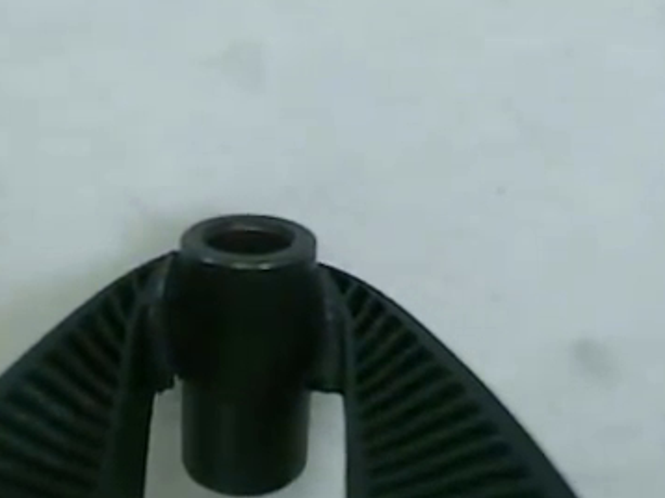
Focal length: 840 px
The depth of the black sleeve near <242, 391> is 4.7 inches.
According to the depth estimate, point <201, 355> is 4.6 inches from the camera.
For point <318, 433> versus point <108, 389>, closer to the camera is point <108, 389>.
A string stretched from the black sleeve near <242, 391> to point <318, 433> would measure 1.2 inches.
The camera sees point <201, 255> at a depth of 4.5 inches.
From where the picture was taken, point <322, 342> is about 4.8 inches away.
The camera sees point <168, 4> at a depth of 5.1 inches.
